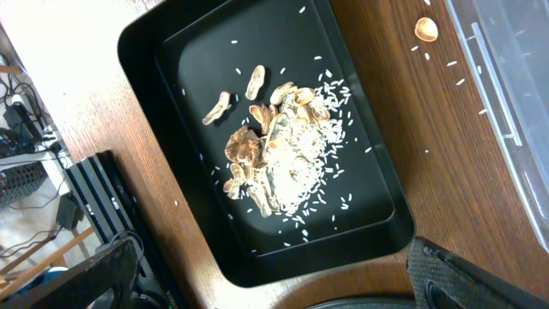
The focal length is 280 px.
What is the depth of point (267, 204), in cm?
28.8
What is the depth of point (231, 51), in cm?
26.5
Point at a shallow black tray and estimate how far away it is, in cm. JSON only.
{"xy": [177, 54], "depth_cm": 27.8}
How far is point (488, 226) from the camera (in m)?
0.25
